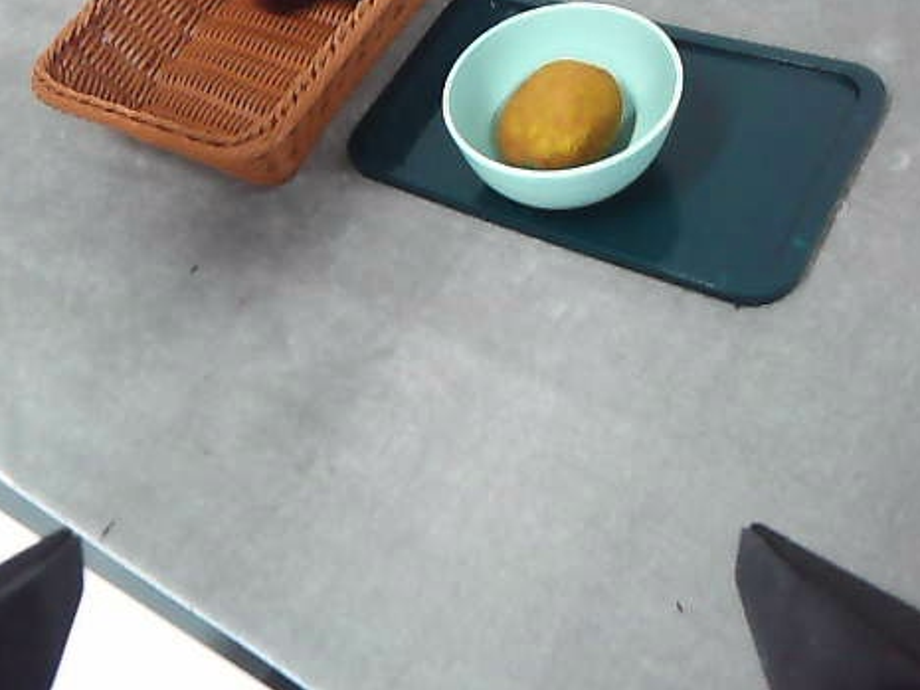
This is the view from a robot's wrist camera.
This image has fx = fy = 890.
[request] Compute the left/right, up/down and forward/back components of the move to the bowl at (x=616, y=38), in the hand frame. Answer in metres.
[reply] 0.110 m to the right, 0.050 m up and 0.397 m forward.
